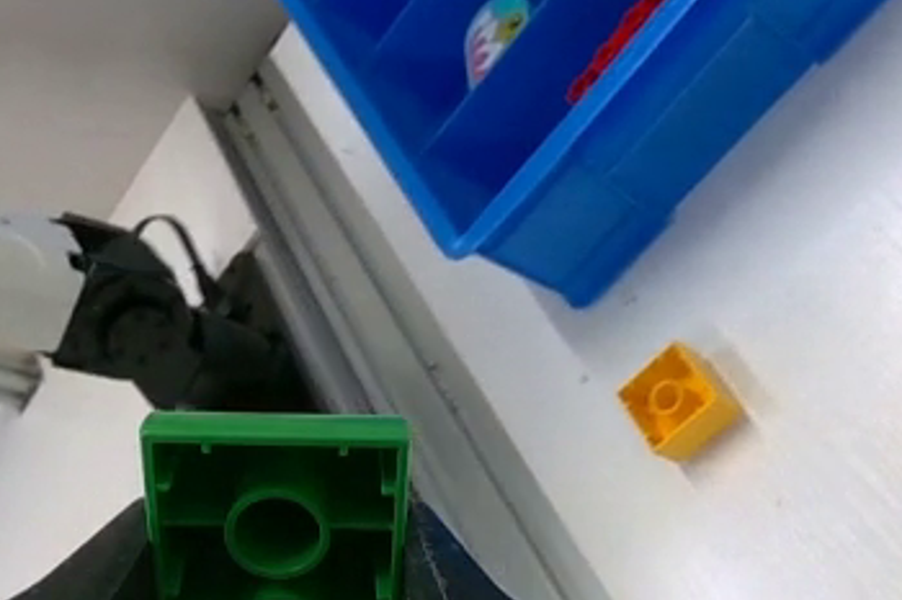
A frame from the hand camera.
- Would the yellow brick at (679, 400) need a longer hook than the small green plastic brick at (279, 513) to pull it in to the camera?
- Yes.
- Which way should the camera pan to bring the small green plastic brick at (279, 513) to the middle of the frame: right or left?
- Left.
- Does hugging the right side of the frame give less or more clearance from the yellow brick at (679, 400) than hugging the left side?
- Less.
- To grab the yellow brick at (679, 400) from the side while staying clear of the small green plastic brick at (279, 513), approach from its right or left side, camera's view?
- Right.
